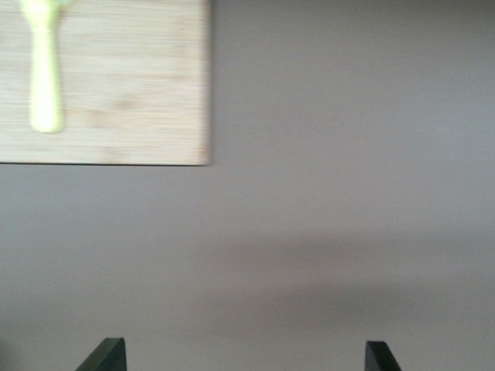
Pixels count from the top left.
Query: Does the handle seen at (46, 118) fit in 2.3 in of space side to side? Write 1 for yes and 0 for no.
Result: 1
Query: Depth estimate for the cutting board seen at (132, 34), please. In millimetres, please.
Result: That's 430 mm.
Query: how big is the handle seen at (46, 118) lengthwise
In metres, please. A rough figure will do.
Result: Roughly 0.11 m.
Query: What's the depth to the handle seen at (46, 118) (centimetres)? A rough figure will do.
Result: 42 cm.
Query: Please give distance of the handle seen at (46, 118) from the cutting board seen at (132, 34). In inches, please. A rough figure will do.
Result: ~5 in
